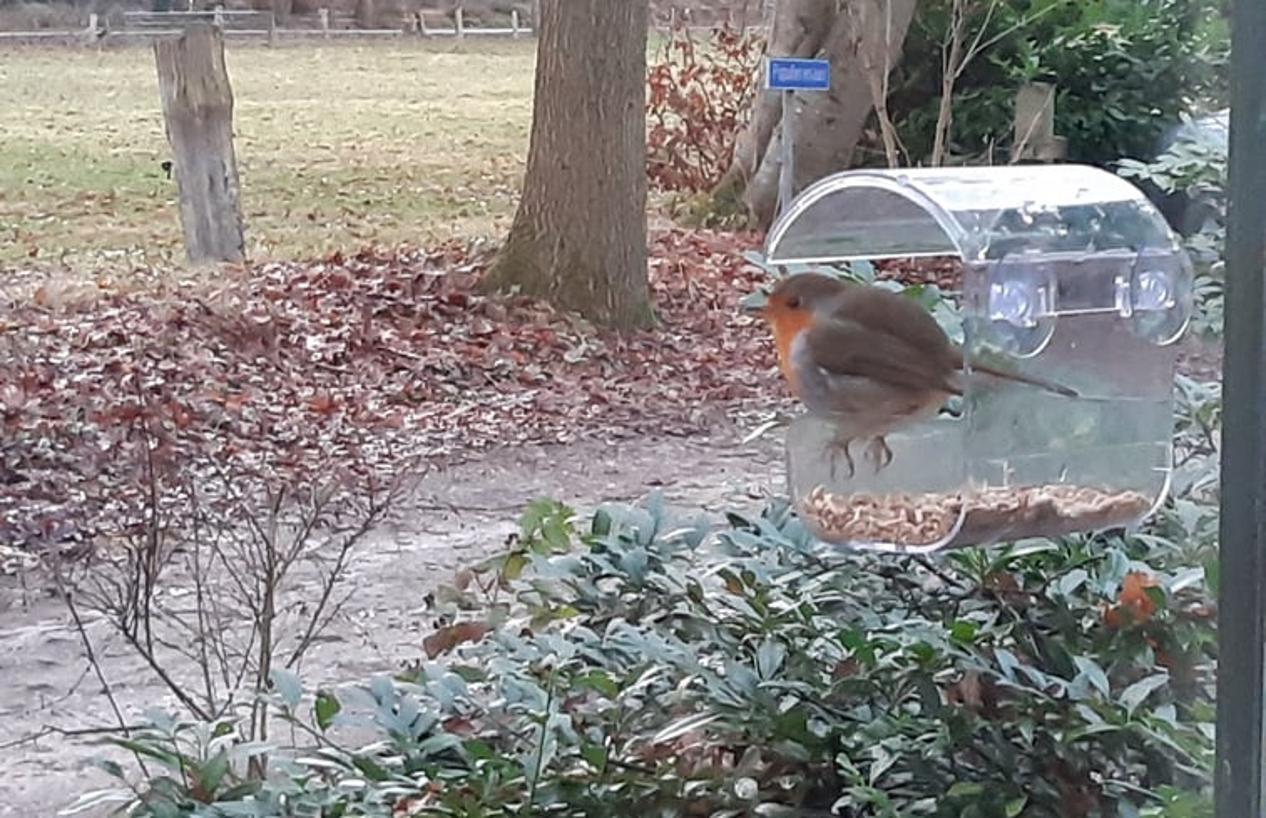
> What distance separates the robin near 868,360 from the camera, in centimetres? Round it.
The robin near 868,360 is at a depth of 113 centimetres.
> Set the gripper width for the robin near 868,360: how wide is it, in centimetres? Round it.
Side to side, the width of the robin near 868,360 is about 7 centimetres.
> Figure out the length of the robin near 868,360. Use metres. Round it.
The longest visible dimension of the robin near 868,360 is 0.13 metres.
